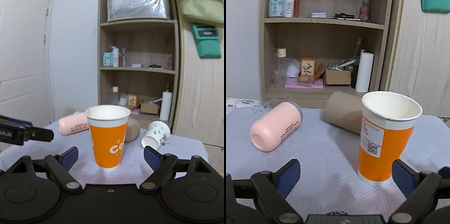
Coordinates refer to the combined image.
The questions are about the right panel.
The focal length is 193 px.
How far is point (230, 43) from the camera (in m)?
0.91
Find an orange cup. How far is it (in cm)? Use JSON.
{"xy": [384, 149], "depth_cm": 24.9}
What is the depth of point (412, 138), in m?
0.43
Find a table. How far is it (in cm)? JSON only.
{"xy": [316, 154], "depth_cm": 34.7}
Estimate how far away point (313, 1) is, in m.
0.82
